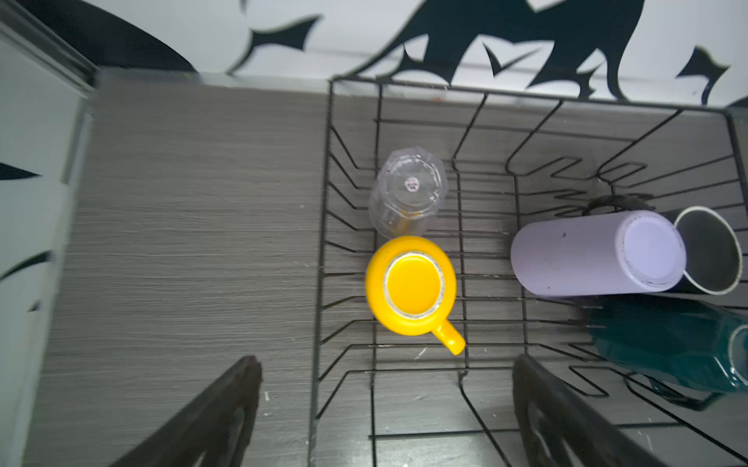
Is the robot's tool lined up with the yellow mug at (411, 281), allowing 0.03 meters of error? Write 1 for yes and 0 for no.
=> 0
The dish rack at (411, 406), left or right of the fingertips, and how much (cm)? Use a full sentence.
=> Lining my fingers up with the dish rack at (411, 406) takes a sideways move of 3.5 centimeters to the right.
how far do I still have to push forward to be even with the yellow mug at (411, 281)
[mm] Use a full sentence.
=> For the fingertips to be even with the yellow mug at (411, 281), the arm must advance 105 millimeters.
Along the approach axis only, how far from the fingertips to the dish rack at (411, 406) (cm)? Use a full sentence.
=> The dish rack at (411, 406) lies ahead of the gripper tips, along the gripper axis, by 12.0 centimeters.
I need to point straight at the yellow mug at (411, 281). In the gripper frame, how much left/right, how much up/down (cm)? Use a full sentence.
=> The alignment correction needed for the yellow mug at (411, 281) in the gripper's own frame is 2.4 centimeters to the right and 4.4 centimeters down.
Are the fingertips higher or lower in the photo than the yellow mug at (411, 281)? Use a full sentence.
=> The fingertips are lower in the photo.
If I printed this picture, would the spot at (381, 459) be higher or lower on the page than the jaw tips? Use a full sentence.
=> The spot at (381, 459) is lower in the picture.
